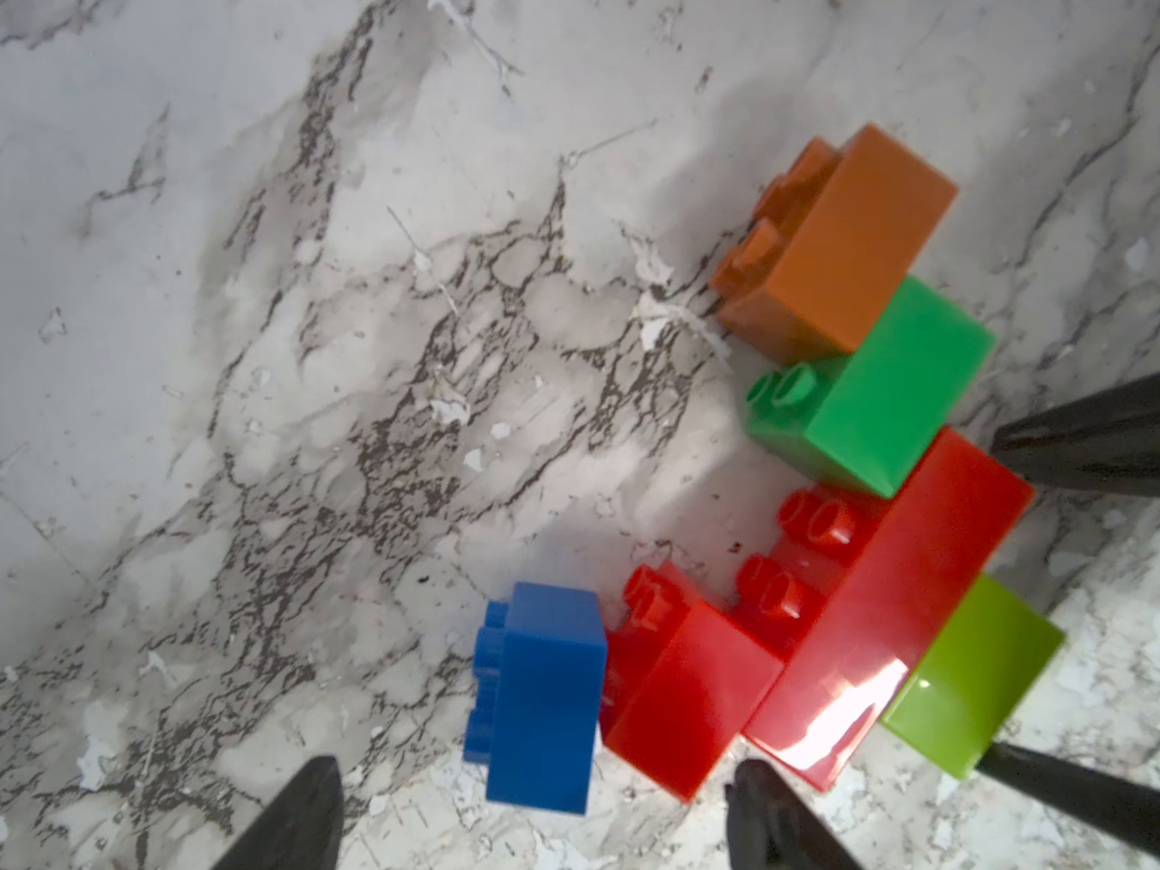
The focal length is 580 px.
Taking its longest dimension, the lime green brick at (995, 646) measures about 3.2 cm.
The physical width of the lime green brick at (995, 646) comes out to 2.0 cm.
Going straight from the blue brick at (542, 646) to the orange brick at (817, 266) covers 7.7 cm.
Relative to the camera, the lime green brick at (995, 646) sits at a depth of 10.7 cm.
